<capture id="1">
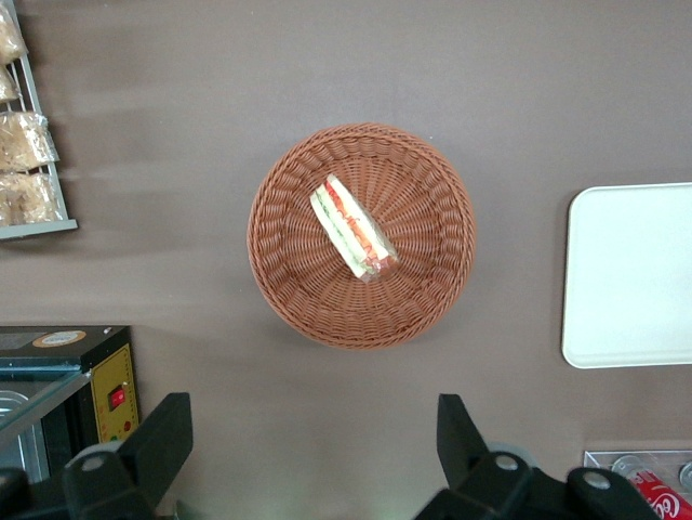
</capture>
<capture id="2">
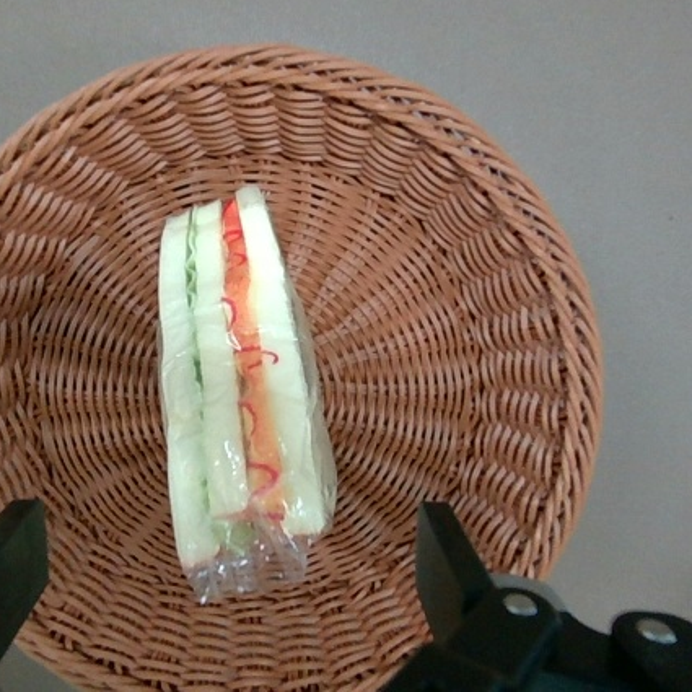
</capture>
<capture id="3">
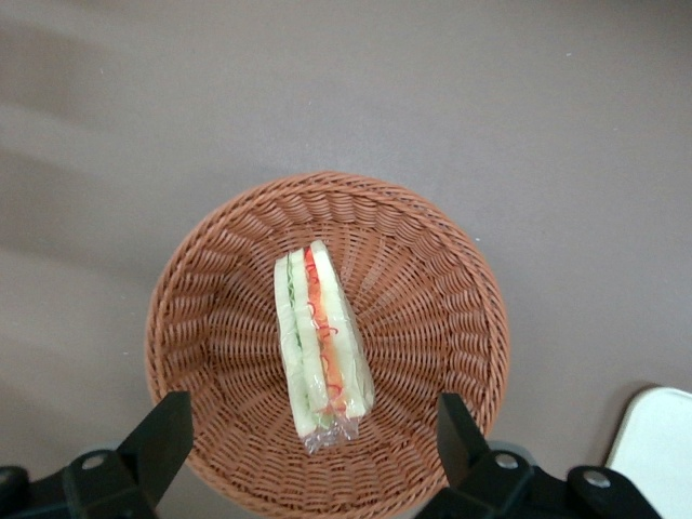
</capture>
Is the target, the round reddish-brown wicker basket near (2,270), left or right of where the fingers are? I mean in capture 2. Left
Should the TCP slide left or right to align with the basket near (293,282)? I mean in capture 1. Left
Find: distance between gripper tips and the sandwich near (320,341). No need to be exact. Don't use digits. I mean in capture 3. One hundred twenty-seven millimetres
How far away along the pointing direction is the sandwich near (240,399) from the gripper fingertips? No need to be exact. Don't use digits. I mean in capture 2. Forty-nine millimetres
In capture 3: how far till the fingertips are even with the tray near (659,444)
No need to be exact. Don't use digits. Two hundred fourteen millimetres
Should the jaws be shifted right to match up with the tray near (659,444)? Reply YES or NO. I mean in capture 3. YES
